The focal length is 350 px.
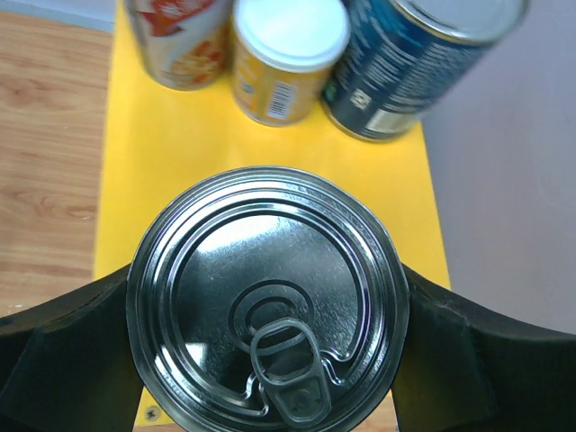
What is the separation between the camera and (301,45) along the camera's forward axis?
19.5 centimetres

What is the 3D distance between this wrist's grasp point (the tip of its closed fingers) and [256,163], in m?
0.12

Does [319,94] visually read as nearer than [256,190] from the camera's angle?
No

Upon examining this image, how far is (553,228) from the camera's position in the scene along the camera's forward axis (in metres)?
0.41

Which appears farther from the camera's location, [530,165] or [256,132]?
[530,165]

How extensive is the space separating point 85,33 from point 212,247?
28.24 inches

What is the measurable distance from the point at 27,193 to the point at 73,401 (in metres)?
0.59

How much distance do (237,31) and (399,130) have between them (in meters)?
0.13

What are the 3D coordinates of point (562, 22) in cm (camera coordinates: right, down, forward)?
(34.6, -23.9, 43.5)

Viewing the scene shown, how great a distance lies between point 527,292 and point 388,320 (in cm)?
43.4

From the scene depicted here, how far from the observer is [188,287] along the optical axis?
0.335ft

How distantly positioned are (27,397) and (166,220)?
52 mm

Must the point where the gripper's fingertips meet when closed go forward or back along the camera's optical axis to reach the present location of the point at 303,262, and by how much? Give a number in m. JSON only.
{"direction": "back", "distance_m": 0.045}

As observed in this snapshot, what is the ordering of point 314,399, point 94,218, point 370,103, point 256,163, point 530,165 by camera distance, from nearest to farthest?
point 314,399 < point 370,103 < point 256,163 < point 530,165 < point 94,218

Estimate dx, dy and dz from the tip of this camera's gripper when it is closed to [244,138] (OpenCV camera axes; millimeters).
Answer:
(-23, -75, 106)

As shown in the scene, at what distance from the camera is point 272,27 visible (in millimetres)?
194

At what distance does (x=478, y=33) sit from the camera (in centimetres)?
17.1

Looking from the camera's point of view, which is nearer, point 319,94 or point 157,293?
point 157,293

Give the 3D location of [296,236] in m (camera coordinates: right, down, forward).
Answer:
(0.003, 0.007, 0.105)

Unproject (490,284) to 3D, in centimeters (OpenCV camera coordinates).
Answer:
(29.2, 10.1, 49.3)

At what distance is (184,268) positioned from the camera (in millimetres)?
103

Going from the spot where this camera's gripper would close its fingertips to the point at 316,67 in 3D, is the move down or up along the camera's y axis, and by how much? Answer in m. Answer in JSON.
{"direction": "up", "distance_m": 0.104}

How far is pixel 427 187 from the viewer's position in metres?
0.27

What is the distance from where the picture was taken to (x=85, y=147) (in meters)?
0.58

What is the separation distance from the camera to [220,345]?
0.330 feet

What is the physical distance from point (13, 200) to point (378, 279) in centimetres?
62.4

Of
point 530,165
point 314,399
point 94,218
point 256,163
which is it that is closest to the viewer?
point 314,399
